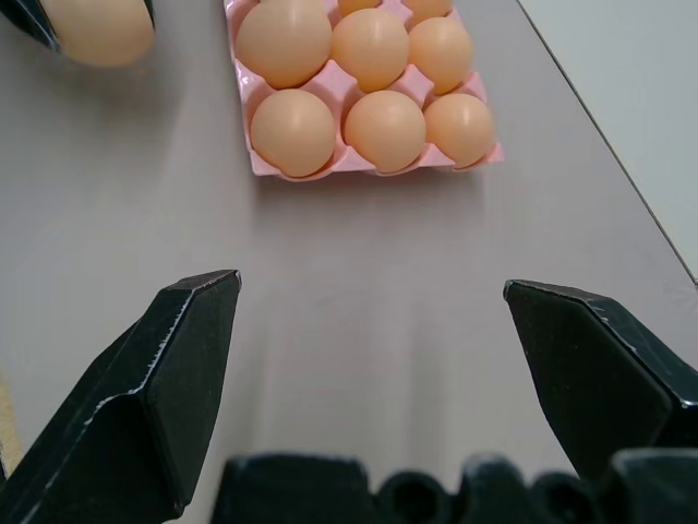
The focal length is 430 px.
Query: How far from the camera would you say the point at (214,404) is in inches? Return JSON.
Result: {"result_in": 3.3}
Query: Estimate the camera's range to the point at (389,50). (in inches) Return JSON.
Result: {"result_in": 8.4}
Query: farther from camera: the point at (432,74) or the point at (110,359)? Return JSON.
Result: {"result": "point at (432,74)"}
